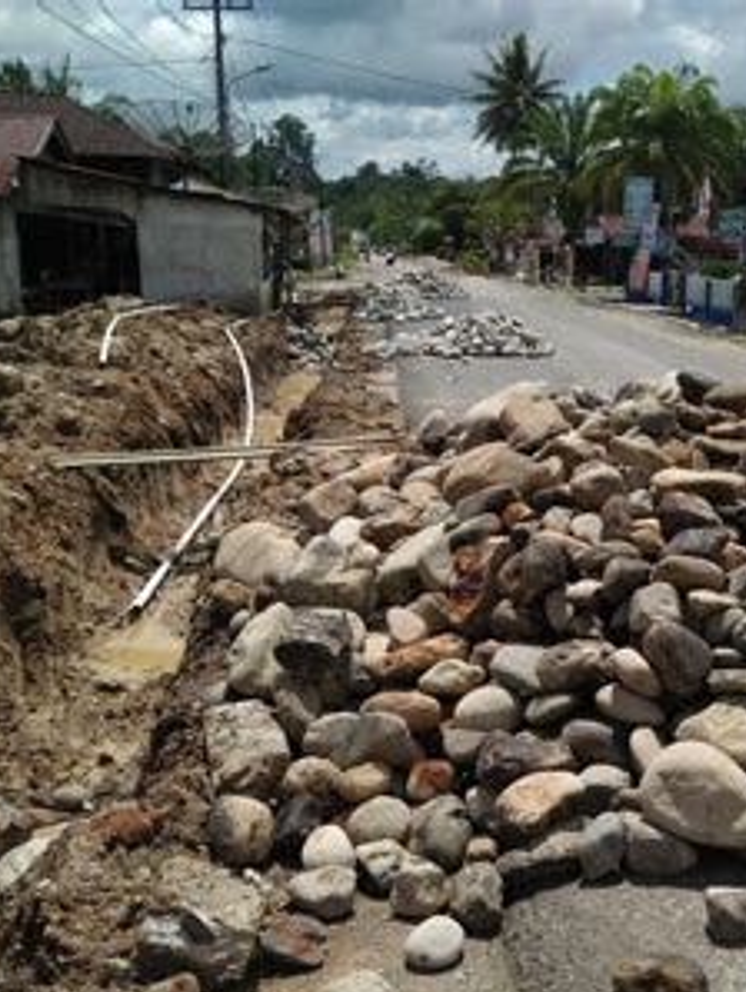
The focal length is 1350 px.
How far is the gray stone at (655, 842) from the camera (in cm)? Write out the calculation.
Edges: (623, 818), (696, 865)
Actual span ≈ 26.9 cm
Apparent span = sqrt((696 - 623)^2 + (865 - 818)^2) = 87 px
Distance = focal length * actual span / apparent span = 1350 * 26.9 / 87 = 417.4 cm
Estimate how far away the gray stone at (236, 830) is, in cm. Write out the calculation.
Edges: (240, 794), (240, 867)
Actual span ≈ 24.1 cm
Apparent span = 867 - 794 = 73 px
Distance = focal length * actual span / apparent span = 1350 * 24.1 / 73 = 445.7 cm
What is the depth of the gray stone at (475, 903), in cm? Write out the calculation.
Edges: (477, 862), (476, 935)
Actual span ≈ 22.4 cm
Apparent span = sqrt((477 - 476)^2 + (935 - 862)^2) = 73 px
Distance = focal length * actual span / apparent span = 1350 * 22.4 / 73 = 414.2 cm
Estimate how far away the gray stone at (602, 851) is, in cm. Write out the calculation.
Edges: (602, 812), (602, 880)
Actual span ≈ 20.8 cm
Apparent span = 880 - 812 = 68 px
Distance = focal length * actual span / apparent span = 1350 * 20.8 / 68 = 412.9 cm
